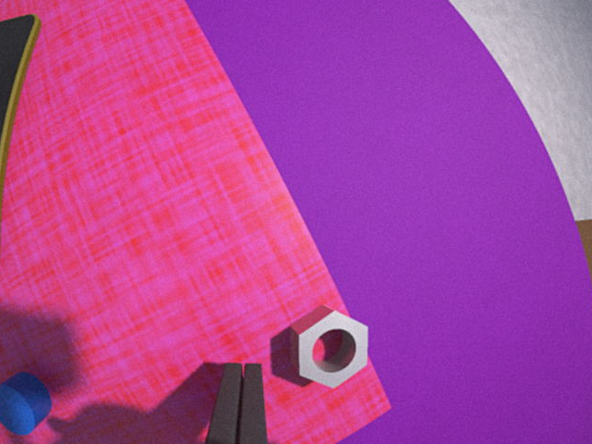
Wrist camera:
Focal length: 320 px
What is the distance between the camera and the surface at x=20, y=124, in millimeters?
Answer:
119
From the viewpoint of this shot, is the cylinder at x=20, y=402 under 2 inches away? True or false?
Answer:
false
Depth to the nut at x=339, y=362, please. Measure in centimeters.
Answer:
14.1
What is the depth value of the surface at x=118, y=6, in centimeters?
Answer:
13.5
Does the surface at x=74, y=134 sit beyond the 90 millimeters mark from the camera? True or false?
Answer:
true
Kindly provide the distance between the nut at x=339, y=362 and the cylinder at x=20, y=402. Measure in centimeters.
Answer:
15.5
